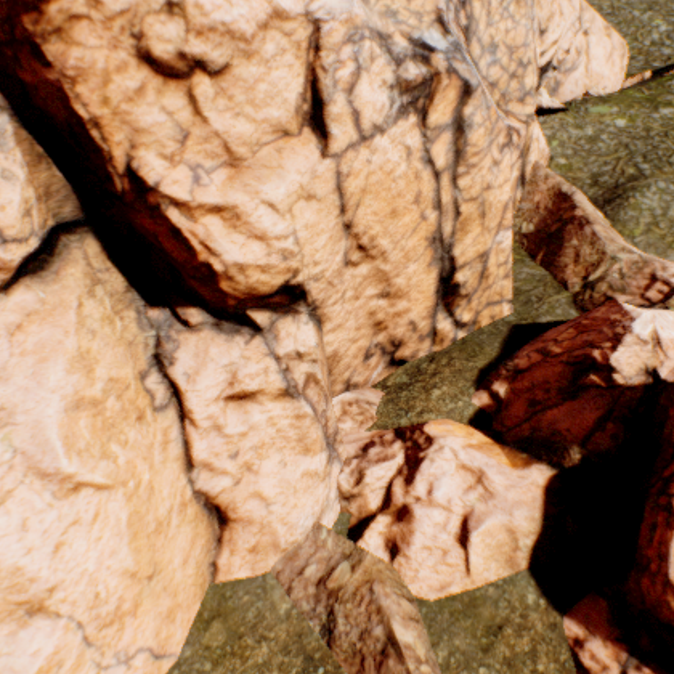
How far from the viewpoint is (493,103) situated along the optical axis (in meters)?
16.7

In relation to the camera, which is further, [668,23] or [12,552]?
[668,23]

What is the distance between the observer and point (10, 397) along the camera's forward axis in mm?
12411

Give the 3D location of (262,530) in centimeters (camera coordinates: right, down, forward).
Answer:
(-210, 558, 1536)

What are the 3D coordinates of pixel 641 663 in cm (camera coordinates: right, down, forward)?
(768, 819, 1263)

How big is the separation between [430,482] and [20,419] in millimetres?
11174

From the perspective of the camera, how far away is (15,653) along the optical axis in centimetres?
1163

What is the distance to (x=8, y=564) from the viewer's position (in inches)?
454

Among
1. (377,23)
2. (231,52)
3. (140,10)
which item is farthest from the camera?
(377,23)

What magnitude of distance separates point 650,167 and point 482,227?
17082mm

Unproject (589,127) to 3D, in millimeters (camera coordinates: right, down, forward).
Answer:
(17019, -14089, 32701)

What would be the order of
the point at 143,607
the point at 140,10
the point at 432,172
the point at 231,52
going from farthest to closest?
the point at 432,172
the point at 143,607
the point at 231,52
the point at 140,10

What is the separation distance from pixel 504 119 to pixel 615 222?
39.7 ft

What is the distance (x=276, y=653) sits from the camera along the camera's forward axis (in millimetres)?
13583

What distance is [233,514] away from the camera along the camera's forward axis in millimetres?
15238

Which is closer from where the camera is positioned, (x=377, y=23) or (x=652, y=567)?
(x=652, y=567)

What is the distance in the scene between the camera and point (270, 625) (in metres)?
14.1

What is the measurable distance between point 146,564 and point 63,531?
90.8 inches

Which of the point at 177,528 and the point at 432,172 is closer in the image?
the point at 177,528

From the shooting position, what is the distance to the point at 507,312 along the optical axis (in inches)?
926

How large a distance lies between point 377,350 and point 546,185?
16.2m

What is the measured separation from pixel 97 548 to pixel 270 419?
5.21m

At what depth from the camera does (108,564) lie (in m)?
12.6
